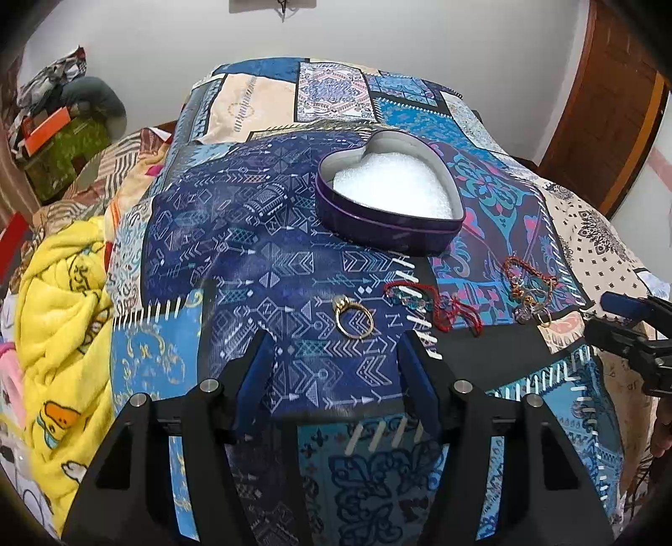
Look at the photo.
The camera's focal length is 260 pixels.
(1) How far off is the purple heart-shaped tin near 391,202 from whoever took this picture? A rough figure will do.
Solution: The purple heart-shaped tin near 391,202 sits 6 inches from the camera.
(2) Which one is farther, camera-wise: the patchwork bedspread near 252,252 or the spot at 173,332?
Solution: Ranking the patchwork bedspread near 252,252 and the spot at 173,332 by depth, the farther comes out as the patchwork bedspread near 252,252.
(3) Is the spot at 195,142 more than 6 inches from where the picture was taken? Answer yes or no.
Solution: Yes
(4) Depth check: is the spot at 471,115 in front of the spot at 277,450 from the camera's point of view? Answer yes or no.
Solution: No
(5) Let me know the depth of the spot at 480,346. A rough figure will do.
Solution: Relative to the camera, the spot at 480,346 sits at a depth of 5 inches.
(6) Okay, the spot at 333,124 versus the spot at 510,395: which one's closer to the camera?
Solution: Of the spot at 333,124 and the spot at 510,395, the lower depth value goes to the spot at 510,395.
